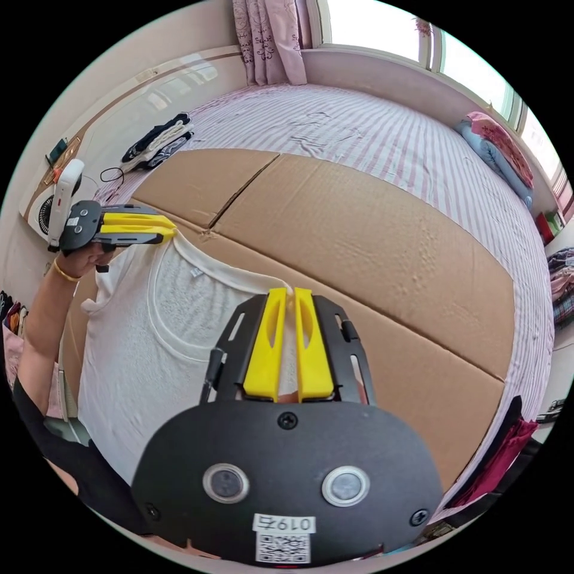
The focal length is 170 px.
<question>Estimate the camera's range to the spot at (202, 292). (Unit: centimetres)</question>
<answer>26.9 centimetres</answer>
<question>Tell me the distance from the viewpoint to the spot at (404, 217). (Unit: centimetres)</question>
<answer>27.5 centimetres</answer>
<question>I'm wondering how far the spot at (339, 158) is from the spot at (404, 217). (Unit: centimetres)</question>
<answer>28.9 centimetres</answer>
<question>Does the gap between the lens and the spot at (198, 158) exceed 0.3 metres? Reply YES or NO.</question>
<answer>YES</answer>
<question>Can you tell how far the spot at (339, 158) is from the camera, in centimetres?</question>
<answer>40.0 centimetres</answer>
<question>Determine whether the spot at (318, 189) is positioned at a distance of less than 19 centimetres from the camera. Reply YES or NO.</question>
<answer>NO</answer>
